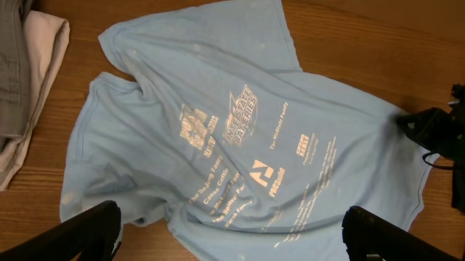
<question>State the up/down offset of the cloth located at (46, 27) from the gripper's pointing line in the tool frame. [cm] Reply in plain English.</question>
<answer>Nudge it 5.8 centimetres up.</answer>
<question>Which side would I find the cloth located at (46, 27) on relative to my fingers, left or right? Reply in plain English.</question>
<answer>Left, judging by the image.</answer>
<question>Let me know the depth of the cloth located at (46, 27). [cm] Reply in plain English.</question>
<answer>About 33.5 centimetres from the camera.</answer>
